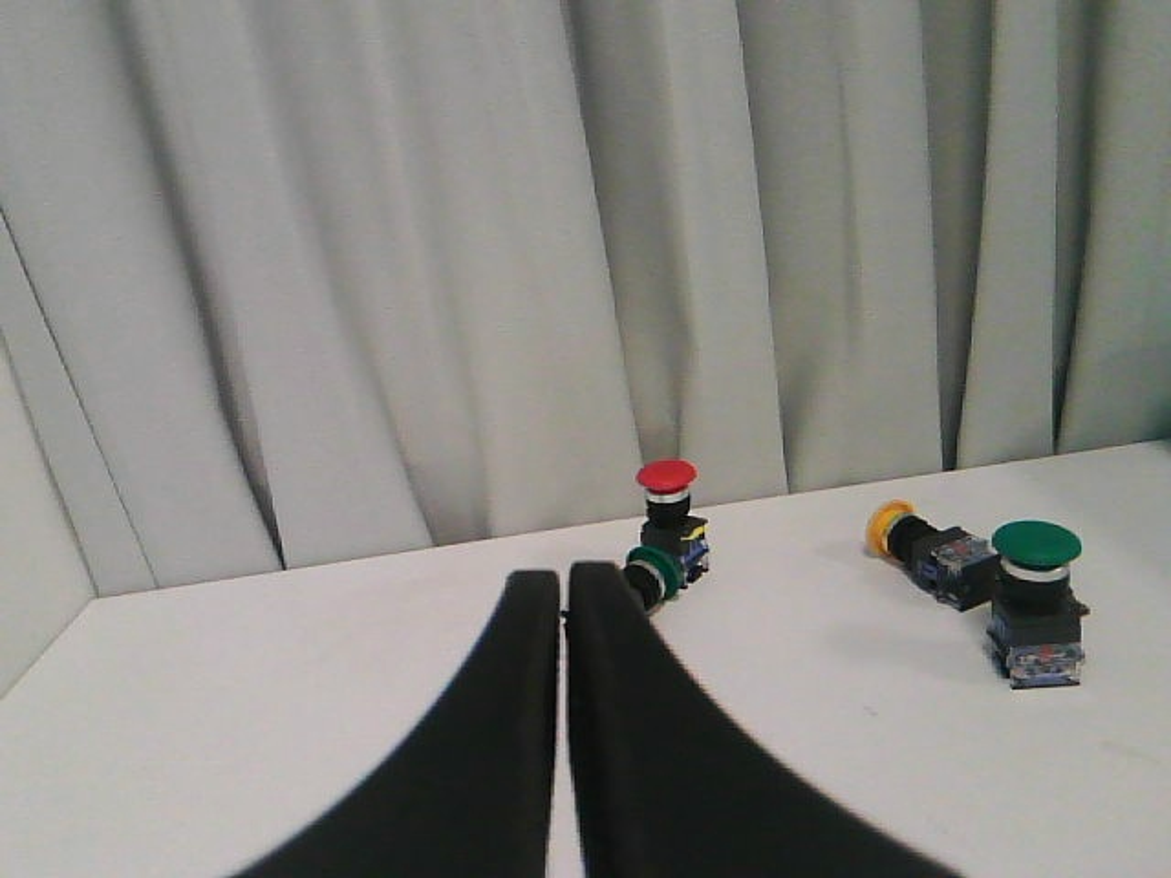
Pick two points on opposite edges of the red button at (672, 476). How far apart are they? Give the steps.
Actual size ≈ 3.7 cm
Opposite edges: (637, 476), (696, 476)
Size in the image = 696 - 637 = 59 px
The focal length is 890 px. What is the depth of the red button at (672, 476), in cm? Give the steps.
Depth = focal length * actual size / size in the image = 890 * 3.7 / 59 = 55.8 cm
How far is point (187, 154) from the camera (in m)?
0.575
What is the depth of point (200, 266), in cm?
60.7
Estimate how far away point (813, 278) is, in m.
0.632
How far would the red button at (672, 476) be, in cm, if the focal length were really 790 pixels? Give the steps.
Depth = focal length * actual size / size in the image = 790 * 3.7 / 59 = 49.5 cm
